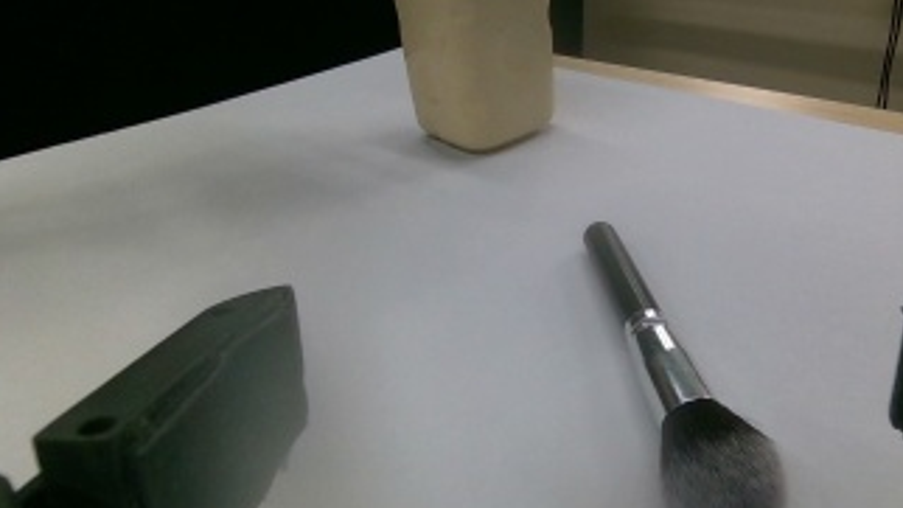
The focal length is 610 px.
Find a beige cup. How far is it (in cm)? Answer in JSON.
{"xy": [478, 35], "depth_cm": 36.8}
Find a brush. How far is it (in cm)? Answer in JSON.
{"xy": [722, 461], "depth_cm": 16.2}
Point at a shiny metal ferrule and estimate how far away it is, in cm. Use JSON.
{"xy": [680, 385], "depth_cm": 19.7}
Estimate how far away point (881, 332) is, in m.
0.237
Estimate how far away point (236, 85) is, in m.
0.830
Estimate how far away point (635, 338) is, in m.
0.226
